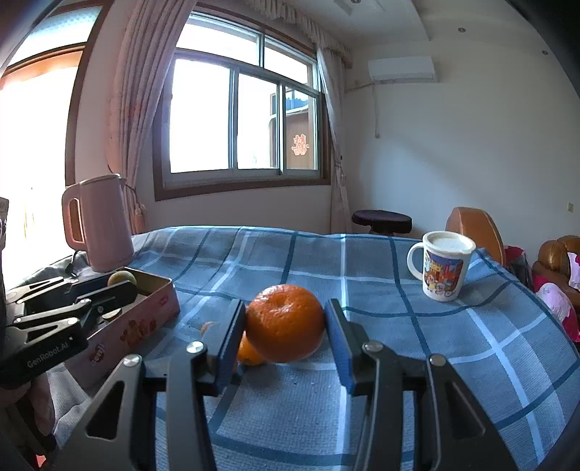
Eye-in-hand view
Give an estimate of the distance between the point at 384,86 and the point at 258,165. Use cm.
182.3 cm.
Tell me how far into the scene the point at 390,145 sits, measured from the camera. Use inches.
82.7 in.
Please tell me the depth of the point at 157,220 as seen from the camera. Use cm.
116.1 cm.
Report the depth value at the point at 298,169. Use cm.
213.4 cm.
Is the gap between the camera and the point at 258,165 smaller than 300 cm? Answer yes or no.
Yes.
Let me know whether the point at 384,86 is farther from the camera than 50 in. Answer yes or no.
Yes.
